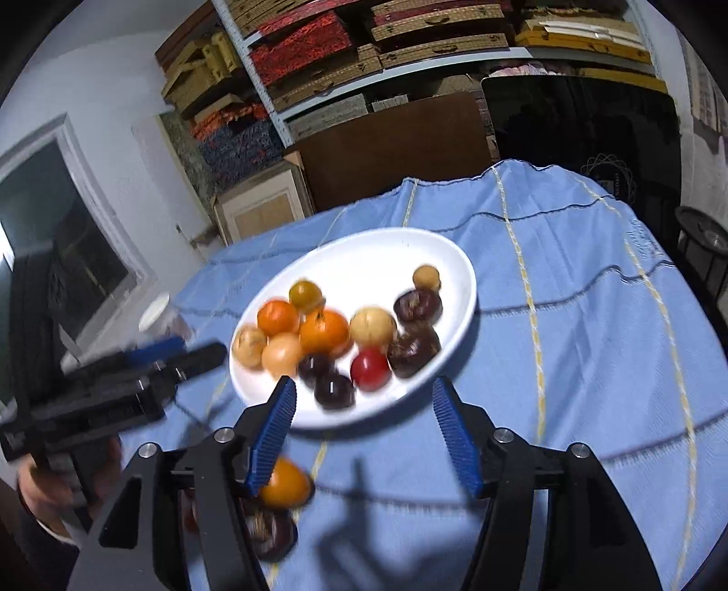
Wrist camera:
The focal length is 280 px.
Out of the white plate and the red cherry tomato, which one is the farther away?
The white plate.

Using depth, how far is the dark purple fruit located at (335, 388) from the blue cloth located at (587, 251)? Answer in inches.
Roughly 11.3 in.

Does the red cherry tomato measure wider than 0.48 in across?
Yep.

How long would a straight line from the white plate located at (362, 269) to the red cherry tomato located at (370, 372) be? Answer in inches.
Roughly 6.7 in.

